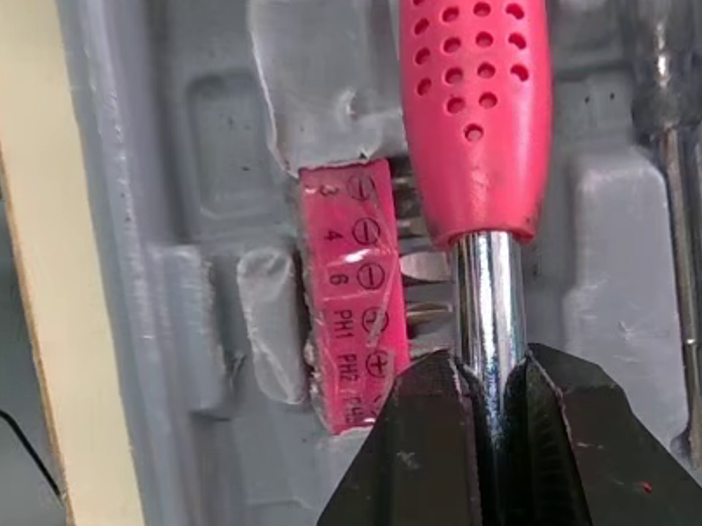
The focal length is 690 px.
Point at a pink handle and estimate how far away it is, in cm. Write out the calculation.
Pixel: (476, 74)
Edges: (403, 71), (549, 63)
Size in pixels = sqrt((549 - 403)^2 + (71 - 63)^2) = 146 px
True size: about 2.2 cm
Depth = focal length * true size / size in pixels = 690 * 2.2 / 146 = 10.4 cm
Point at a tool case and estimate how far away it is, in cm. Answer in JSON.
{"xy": [216, 86], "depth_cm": 12.9}
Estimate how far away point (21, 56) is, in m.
0.136
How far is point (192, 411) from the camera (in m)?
0.126
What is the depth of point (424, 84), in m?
0.103
